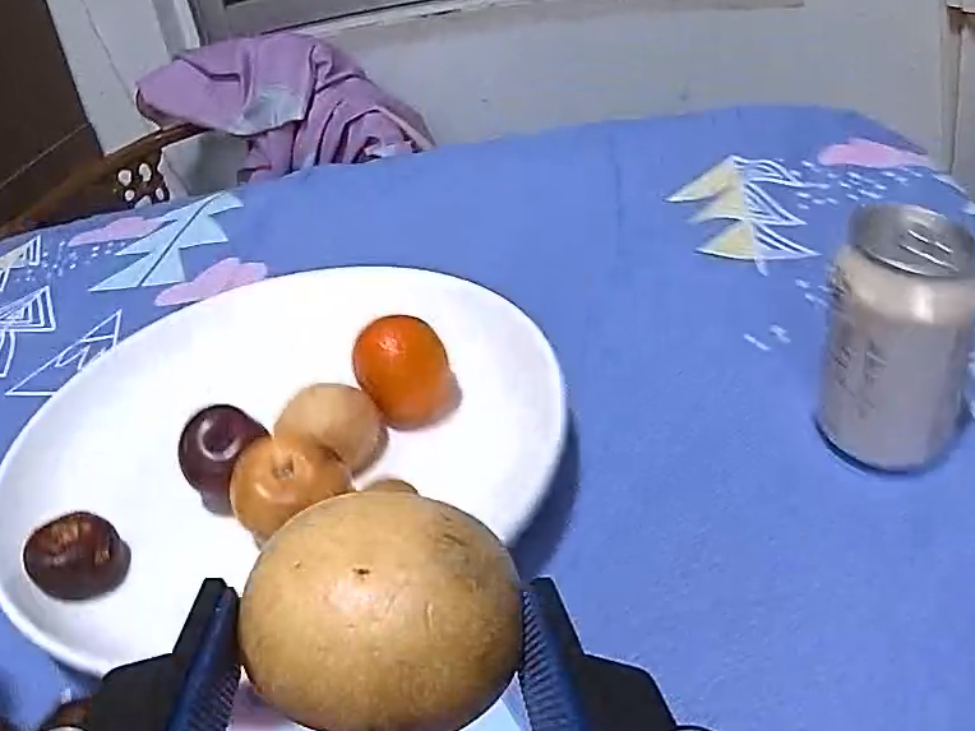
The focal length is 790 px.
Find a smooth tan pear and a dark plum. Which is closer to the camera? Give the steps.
Smooth tan pear: at (379, 616), depth ≈ 10.7 cm
Dark plum: at (221, 444), depth ≈ 31.1 cm
Compare the depths: 10.7 < 31.1
Answer: smooth tan pear
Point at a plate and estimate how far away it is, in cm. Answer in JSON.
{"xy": [110, 461], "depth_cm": 37.6}
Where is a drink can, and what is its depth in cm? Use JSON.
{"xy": [897, 354], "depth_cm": 23.5}
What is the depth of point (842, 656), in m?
0.215
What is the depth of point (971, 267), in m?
0.219
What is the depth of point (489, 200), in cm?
51.7
